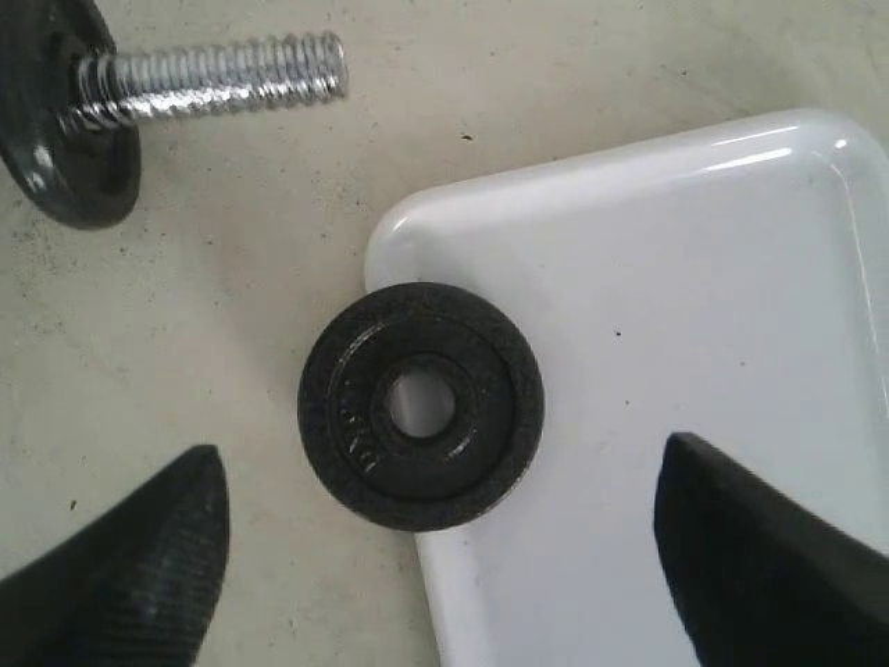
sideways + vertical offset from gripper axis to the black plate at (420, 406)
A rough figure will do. 1 cm left; 5 cm down
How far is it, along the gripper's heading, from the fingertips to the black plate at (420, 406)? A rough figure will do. Approx. 13 cm
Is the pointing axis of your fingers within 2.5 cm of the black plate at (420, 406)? Nope
